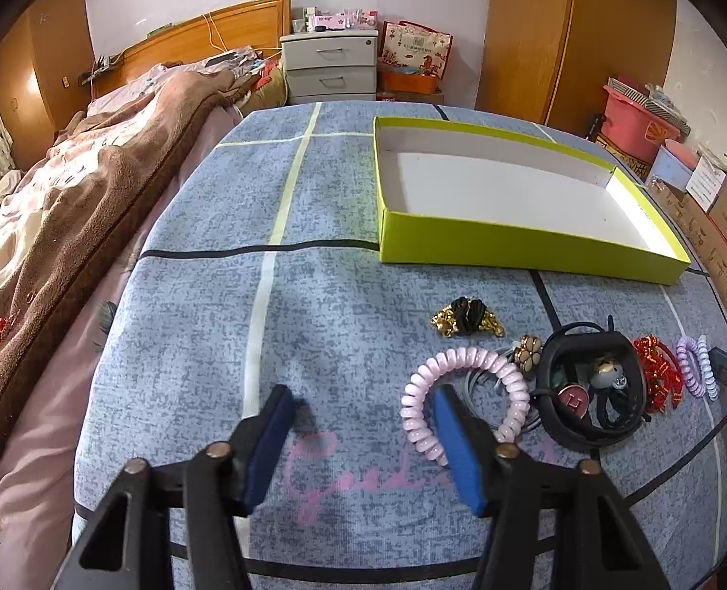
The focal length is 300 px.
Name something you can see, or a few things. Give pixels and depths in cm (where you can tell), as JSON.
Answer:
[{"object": "brown blanket", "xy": [73, 212]}, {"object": "flower brooch", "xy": [527, 351], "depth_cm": 11.8}, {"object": "pink coil hair tie", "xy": [457, 364]}, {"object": "green tray", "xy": [513, 246], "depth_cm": 14.6}, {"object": "black band", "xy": [589, 383]}, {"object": "nightstand", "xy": [329, 65], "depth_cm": 97.1}]

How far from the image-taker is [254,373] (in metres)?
0.121

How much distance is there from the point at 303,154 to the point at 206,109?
51.6 centimetres

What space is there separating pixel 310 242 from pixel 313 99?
1.261m

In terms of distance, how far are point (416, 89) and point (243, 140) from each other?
1389 mm

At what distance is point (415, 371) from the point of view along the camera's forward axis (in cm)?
12.6

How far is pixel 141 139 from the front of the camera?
1.589 ft

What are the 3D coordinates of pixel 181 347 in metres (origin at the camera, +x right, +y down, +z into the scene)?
(-0.089, 0.025, 0.127)

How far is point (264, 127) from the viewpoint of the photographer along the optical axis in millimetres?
292

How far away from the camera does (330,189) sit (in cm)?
20.6

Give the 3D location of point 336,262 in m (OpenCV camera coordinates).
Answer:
(-0.014, -0.017, 0.160)

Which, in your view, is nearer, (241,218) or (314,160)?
(241,218)

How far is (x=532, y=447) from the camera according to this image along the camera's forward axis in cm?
10.2

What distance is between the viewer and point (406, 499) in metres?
0.092

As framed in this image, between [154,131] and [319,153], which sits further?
[154,131]

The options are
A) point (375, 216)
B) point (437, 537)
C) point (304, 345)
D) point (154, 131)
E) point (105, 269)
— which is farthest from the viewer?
point (154, 131)

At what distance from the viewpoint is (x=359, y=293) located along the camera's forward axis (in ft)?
0.486

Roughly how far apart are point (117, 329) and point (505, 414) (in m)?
0.206
